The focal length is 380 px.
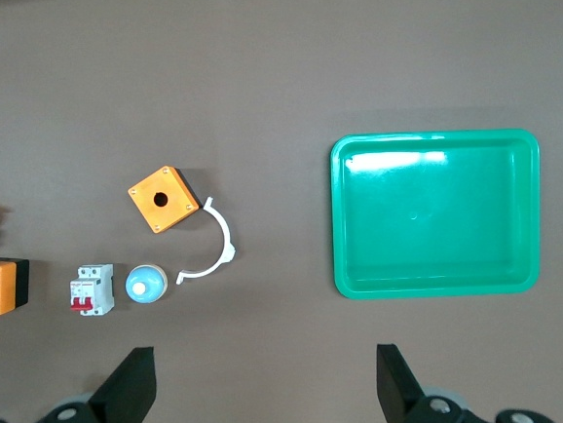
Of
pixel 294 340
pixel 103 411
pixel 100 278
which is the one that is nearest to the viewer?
pixel 103 411

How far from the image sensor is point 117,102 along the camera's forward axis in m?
0.62

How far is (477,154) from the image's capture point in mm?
614

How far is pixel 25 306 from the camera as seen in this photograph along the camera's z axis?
2.121ft

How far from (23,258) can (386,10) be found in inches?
28.76

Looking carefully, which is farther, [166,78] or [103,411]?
[166,78]

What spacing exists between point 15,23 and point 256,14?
0.39m

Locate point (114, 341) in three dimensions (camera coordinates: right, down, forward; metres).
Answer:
(-0.286, 0.223, 0.646)

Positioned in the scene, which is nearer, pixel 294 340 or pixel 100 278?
pixel 100 278

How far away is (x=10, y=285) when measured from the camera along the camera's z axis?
23.60 inches

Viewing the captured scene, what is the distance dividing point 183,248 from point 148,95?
10.17 inches

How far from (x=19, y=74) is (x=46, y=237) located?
271mm

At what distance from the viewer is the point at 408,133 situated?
0.59m

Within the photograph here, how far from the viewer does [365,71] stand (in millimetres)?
613

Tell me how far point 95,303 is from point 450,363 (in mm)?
589

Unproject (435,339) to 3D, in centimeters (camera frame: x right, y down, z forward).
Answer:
(26.4, 21.9, 63.3)

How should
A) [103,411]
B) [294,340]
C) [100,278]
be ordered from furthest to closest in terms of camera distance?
[294,340]
[100,278]
[103,411]

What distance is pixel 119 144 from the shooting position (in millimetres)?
628

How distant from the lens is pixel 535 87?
60.7cm

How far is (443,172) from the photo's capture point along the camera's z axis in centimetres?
61.7

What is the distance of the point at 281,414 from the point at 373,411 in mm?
160

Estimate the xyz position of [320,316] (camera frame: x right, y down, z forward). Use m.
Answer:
(0.067, 0.178, 0.635)
